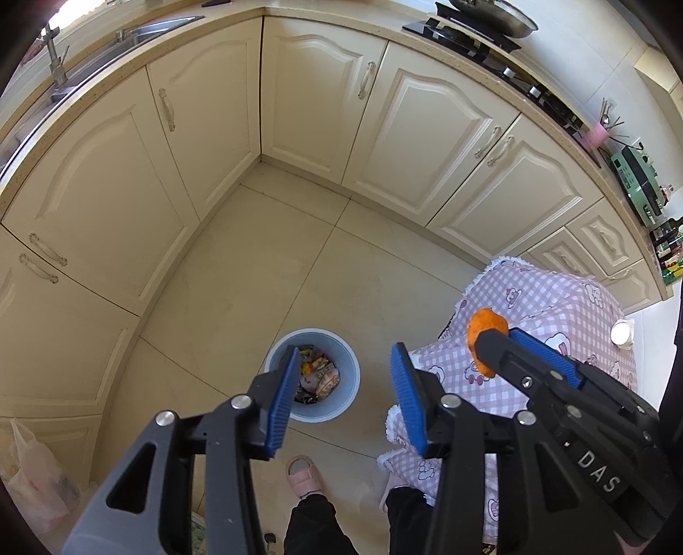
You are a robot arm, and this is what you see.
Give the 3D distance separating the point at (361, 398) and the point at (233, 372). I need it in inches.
18.3 inches
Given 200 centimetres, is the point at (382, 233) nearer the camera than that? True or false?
true
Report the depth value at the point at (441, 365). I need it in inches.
20.4 inches
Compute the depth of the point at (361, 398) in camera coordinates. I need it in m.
0.883 metres
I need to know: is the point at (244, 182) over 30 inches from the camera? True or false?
true
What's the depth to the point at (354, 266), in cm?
105.7 centimetres
